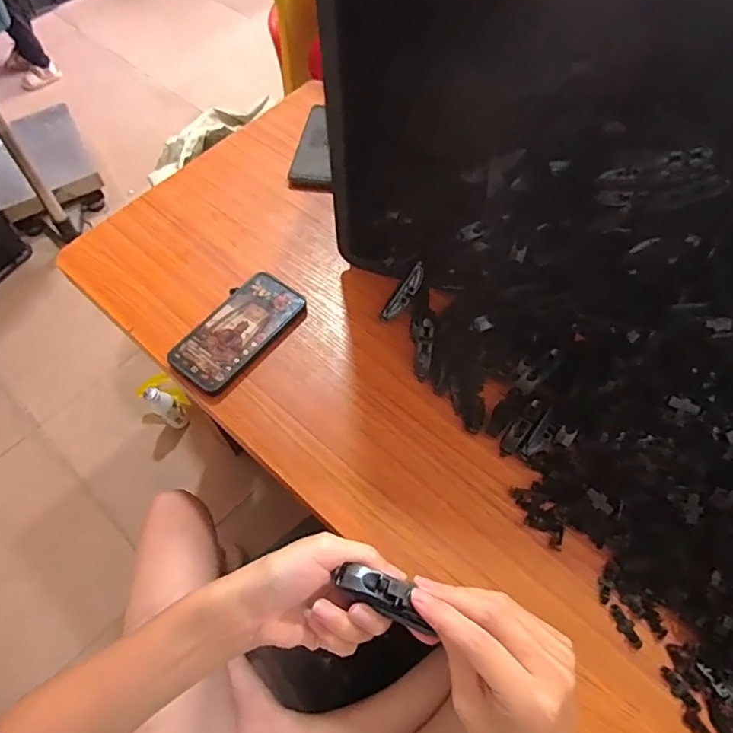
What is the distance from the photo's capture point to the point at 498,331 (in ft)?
1.921

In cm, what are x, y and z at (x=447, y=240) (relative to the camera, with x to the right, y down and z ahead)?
(9.5, -14.9, 64.2)

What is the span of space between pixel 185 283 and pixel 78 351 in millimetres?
897

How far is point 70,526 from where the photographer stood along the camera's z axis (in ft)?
3.816

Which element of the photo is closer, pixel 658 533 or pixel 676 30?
pixel 658 533

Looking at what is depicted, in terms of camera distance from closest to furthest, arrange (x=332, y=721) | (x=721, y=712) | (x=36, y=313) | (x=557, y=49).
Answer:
(x=721, y=712), (x=332, y=721), (x=557, y=49), (x=36, y=313)

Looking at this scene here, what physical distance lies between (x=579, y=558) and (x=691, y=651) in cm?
10.6

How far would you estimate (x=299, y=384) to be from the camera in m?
0.598

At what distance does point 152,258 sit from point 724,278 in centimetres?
68.1

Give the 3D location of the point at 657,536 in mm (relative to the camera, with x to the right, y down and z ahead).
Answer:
(253, 149, 469)

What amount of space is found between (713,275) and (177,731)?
0.764m

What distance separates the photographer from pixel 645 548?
18.55 inches

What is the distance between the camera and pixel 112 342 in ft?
4.559

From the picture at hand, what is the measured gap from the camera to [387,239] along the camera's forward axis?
65.7 centimetres

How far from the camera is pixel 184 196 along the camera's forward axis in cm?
74.9

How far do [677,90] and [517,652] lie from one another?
67.3cm

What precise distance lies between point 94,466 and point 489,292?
1066 millimetres

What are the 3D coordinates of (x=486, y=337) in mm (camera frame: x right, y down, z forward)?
(127, -31, 577)

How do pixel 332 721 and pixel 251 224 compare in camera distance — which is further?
pixel 251 224

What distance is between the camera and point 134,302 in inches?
25.99

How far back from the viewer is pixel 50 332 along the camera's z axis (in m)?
1.438

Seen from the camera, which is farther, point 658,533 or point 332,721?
point 332,721

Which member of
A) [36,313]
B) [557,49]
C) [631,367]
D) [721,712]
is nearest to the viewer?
[721,712]
